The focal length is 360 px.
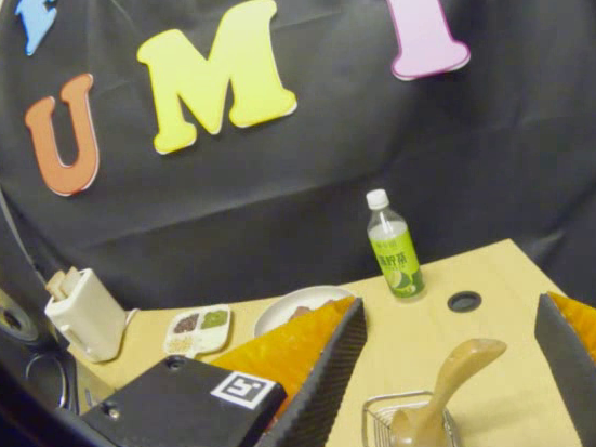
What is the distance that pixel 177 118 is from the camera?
0.744m

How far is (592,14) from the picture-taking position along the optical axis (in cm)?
42.5

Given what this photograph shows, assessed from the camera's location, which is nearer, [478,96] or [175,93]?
[478,96]

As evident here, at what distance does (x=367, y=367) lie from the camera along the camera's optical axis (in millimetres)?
449

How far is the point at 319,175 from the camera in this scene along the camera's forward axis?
0.724 m

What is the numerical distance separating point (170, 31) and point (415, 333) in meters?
0.864

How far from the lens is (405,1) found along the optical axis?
551 millimetres

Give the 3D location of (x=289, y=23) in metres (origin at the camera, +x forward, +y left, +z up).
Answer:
(0.633, 0.059, 0.469)

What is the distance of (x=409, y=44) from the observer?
1.922 ft

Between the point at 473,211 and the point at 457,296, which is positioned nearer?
the point at 457,296

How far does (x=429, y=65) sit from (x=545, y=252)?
1.976ft

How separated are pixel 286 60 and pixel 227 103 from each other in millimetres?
166

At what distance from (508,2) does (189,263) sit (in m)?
1.029

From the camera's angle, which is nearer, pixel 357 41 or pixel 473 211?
pixel 357 41

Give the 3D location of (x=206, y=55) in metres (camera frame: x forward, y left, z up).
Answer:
(0.691, 0.247, 0.401)

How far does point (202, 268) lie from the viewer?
33.44 inches

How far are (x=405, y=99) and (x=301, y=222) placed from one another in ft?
1.224

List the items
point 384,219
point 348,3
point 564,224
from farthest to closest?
point 564,224 > point 348,3 > point 384,219

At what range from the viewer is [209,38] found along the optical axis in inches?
26.56

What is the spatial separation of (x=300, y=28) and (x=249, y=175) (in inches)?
14.64

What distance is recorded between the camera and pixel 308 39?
2.088ft

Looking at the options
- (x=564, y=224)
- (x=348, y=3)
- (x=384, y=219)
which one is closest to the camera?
(x=384, y=219)

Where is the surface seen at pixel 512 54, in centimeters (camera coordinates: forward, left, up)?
(54.2, -43.1, 41.0)
